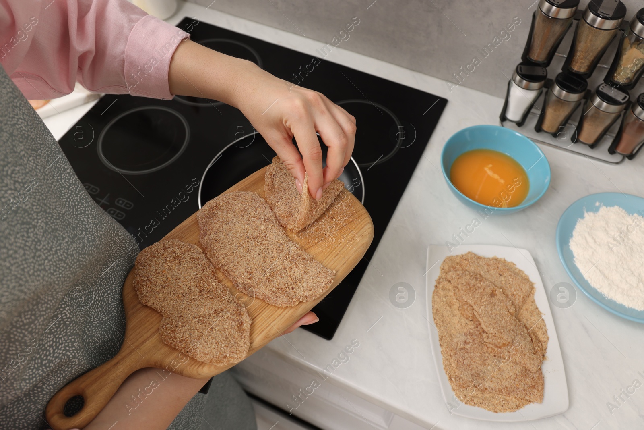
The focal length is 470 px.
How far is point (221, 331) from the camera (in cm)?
44.7
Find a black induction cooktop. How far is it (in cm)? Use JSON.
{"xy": [201, 133], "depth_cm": 69.8}
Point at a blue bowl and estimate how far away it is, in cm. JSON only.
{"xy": [505, 146], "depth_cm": 63.0}
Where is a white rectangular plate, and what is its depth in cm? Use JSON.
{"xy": [552, 353], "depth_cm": 50.1}
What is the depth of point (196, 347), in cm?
44.0
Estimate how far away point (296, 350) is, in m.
0.53
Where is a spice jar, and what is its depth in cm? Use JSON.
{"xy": [601, 113], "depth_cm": 59.5}
